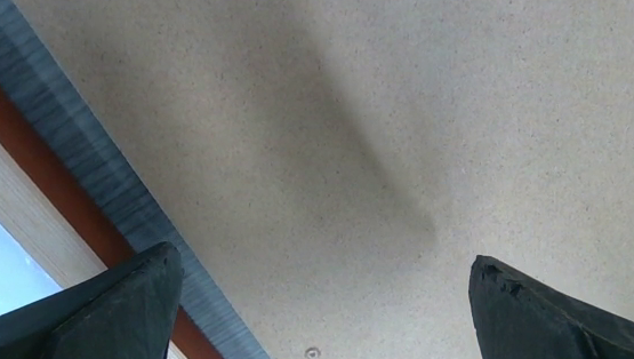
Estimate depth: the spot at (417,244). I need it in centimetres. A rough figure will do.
17 cm
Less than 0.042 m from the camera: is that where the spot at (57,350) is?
no
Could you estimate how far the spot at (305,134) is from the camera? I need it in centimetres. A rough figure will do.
14 cm
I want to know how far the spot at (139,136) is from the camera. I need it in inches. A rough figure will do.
5 in
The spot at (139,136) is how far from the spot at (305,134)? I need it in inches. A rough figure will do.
2 in
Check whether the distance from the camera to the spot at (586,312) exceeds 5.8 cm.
yes
